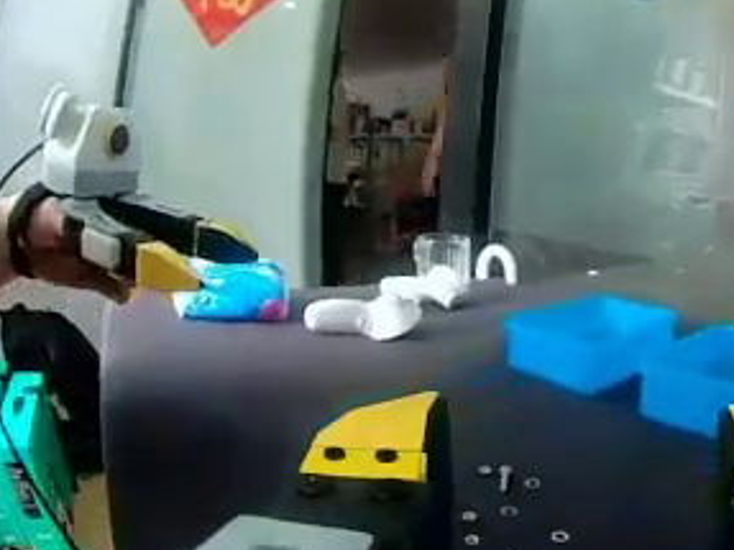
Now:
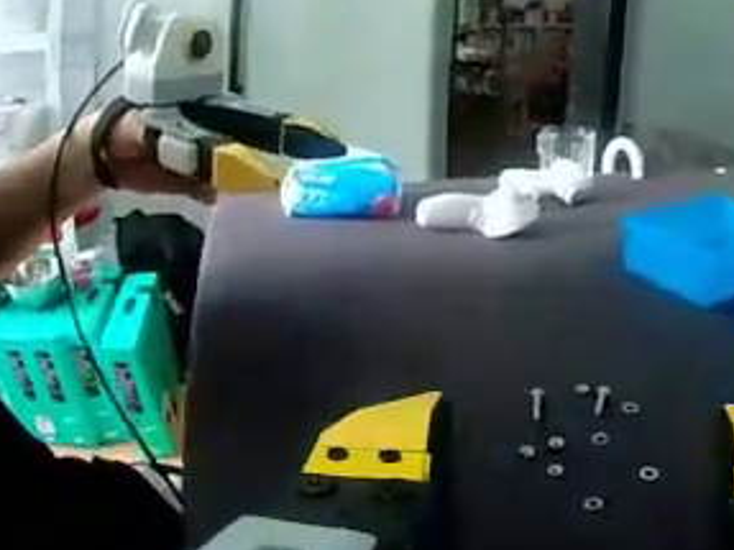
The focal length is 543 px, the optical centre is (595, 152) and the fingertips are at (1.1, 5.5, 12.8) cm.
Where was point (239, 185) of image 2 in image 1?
[160, 283]
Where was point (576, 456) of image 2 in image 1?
[490, 527]
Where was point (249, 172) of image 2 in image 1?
[173, 271]
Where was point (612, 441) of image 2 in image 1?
[520, 512]
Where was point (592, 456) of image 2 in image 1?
[504, 526]
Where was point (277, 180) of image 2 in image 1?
[188, 272]
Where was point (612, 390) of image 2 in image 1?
[513, 469]
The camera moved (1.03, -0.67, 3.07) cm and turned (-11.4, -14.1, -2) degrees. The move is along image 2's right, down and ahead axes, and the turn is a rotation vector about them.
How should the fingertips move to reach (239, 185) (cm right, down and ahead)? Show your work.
Match in image 1: (160, 283)
Lens distortion: too large to triangulate
Estimated depth: about 26.5 cm
Right of the camera: about -20.7 cm
Down from the camera: about 1.9 cm
Offset = (right, down, depth) - fingertips = (-20.7, 1.9, 26.5) - (1.1, 5.5, 12.8) = (-21.8, -3.6, 13.7) cm
Would the fingertips close on that exact spot? no
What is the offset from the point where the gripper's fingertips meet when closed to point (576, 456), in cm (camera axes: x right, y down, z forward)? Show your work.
Match in image 1: (490, 527)
Lens distortion: too large to triangulate
Estimated depth: about 25.2 cm
Right of the camera: about -1.0 cm
Down from the camera: about 15.9 cm
Offset = (right, down, depth) - fingertips = (-1.0, 15.9, 25.2) - (1.1, 5.5, 12.8) = (-2.1, 10.4, 12.4) cm
Would the fingertips close on that exact spot? no
